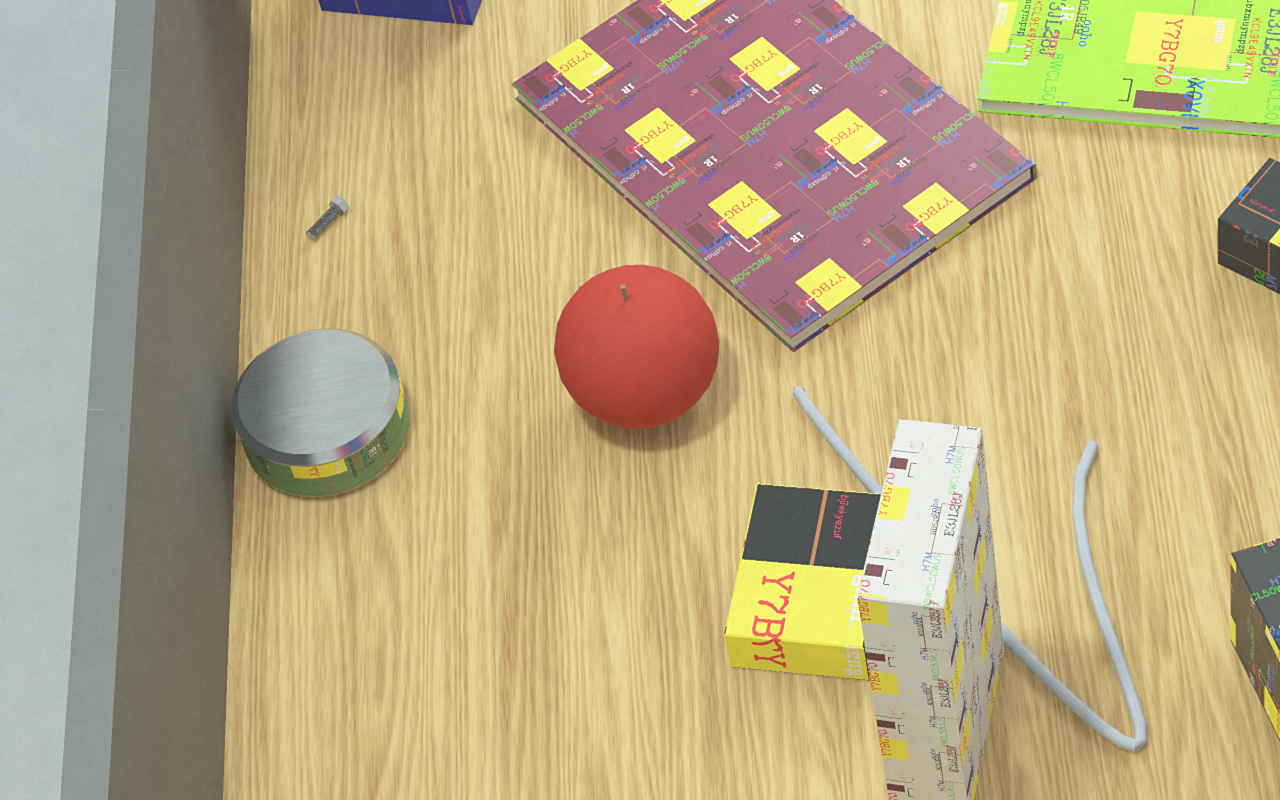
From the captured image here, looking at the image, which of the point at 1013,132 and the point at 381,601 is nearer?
the point at 381,601

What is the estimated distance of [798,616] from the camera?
1567 millimetres

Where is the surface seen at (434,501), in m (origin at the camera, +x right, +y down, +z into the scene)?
(-0.101, 0.050, 1.672)

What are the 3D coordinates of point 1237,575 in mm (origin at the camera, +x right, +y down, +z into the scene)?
(265, 78, 1504)

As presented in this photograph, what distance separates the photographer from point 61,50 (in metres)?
2.910

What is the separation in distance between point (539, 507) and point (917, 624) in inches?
12.27

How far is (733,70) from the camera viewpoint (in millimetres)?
1798

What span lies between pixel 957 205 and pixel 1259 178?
6.01 inches

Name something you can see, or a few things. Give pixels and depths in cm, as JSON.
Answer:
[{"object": "book", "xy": [775, 148], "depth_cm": 176.2}, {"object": "bolt", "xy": [328, 216], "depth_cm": 178.4}]

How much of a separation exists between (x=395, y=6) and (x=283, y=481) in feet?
1.058

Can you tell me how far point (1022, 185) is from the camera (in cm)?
173.9

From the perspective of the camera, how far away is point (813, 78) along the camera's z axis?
70.36 inches

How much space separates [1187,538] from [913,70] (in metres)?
0.321

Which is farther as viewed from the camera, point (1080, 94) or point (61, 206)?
point (61, 206)

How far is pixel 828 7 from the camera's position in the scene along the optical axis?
5.958 ft

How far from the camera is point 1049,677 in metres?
1.556

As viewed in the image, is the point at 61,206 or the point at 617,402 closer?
the point at 617,402

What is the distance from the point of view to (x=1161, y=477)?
162.1 cm
